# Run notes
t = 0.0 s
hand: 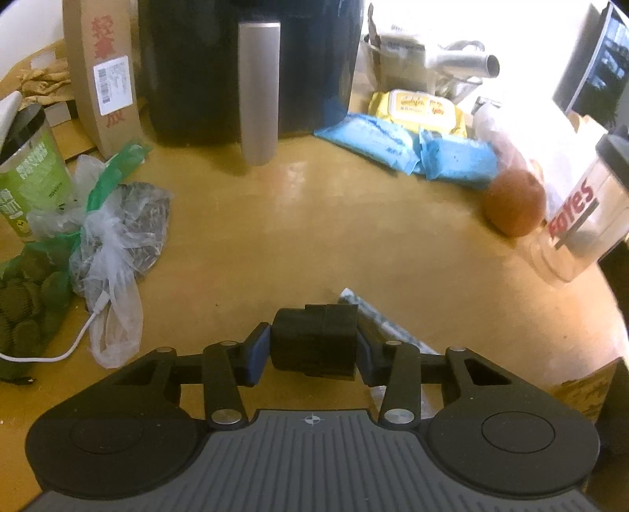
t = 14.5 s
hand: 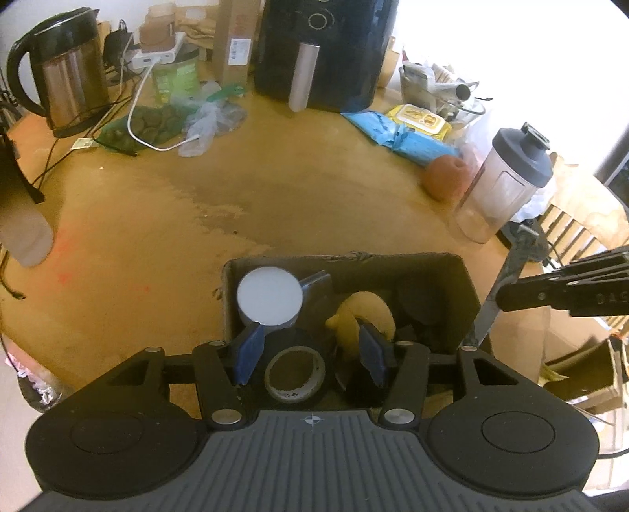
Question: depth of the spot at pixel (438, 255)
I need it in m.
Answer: 0.277 m

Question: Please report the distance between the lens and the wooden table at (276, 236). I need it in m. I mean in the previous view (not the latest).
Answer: 0.242 m

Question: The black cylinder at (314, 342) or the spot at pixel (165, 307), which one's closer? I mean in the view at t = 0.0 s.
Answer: The black cylinder at (314, 342)

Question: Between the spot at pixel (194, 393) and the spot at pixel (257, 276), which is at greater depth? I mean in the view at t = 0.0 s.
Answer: The spot at pixel (257, 276)

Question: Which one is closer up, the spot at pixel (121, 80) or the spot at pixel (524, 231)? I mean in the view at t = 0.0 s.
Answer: The spot at pixel (121, 80)

